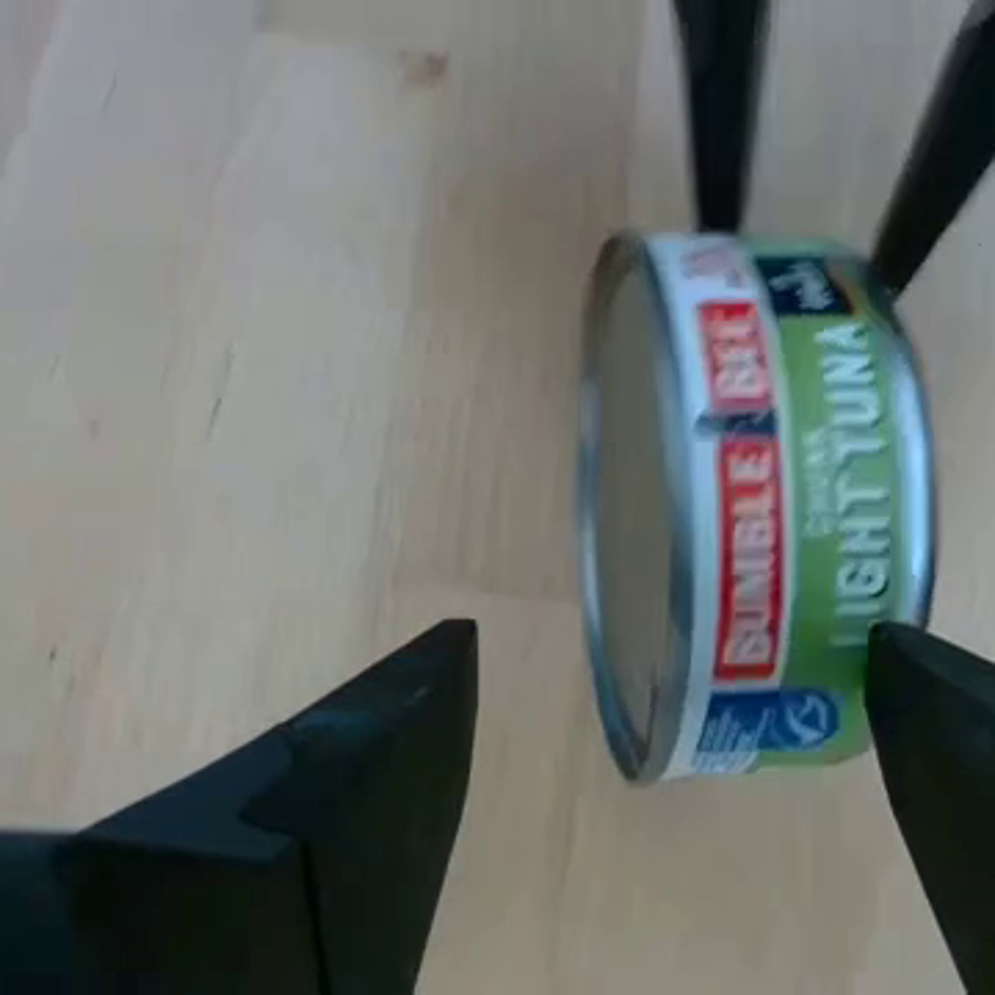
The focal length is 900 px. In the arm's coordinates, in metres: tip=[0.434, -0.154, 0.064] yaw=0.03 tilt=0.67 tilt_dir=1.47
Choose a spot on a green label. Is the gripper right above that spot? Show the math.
Green label: at (838, 476)
Spot straight below the gripper: (648, 662)
Error right in the picture ≈ 0.020 m
Error up in the picture ≈ 0.018 m
Picture right, in the arm's axes = (cos(yaw), sin(yaw)) = (cos(0.03), sin(0.03)) = (1.000, 0.030)
Picture up, in the arm's axes = (-sin(yaw), cos(yaw)) = (-0.030, 1.000)
Move = error right * picture right + error up * picture up = 0.020 * (1.000, 0.030) + 0.018 * (-0.030, 1.000) = (0.019, 0.019) m
Target = tip + move = (0.434, -0.154) + (0.019, 0.019) = (0.453, -0.135) m
Distance to move = sqrt(0.019^2 + 0.019^2) = 0.027 m
Lined up (within 0.02 m)? 0.027 >= 0.02, so no
